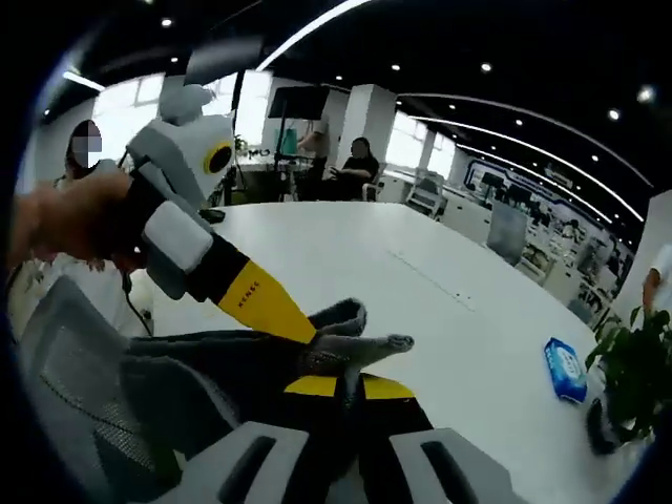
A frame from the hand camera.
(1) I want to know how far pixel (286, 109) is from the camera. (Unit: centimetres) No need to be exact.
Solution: roughly 135 centimetres
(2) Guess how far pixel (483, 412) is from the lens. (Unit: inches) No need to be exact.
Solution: roughly 9 inches
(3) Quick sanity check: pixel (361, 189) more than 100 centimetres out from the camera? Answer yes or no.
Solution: yes
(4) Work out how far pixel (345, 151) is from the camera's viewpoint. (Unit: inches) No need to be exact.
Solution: roughly 135 inches
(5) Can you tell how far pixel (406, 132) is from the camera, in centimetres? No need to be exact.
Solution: roughly 433 centimetres
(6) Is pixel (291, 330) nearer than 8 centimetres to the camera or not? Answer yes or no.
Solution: no
